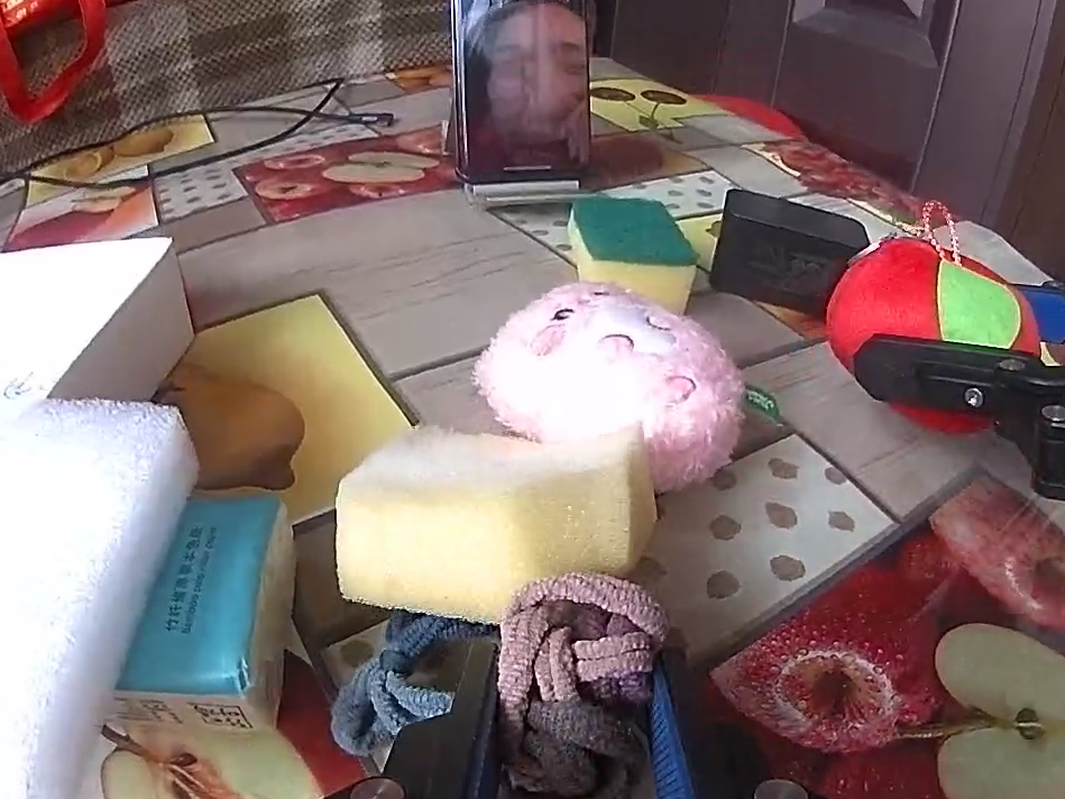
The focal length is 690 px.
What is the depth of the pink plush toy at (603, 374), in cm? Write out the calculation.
Real span ≈ 6.8 cm
Edges: (497, 331), (738, 430)
Span in the image = √((738 − 497)² + (430 − 331)²) = 261 px
Distance = focal length × real span / span in the image = 690 × 6.8 / 261 = 18.0 cm
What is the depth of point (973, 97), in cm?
51.7
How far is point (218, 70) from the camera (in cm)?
51.2
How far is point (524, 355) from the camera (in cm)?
17.5
